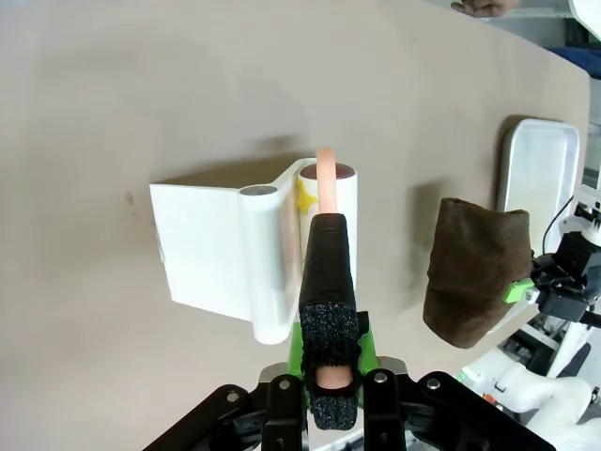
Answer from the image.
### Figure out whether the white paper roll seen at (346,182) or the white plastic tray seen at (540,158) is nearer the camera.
the white paper roll

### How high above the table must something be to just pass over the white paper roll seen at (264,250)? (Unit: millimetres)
90 mm

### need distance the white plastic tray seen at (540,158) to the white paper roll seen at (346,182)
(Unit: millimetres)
461 mm

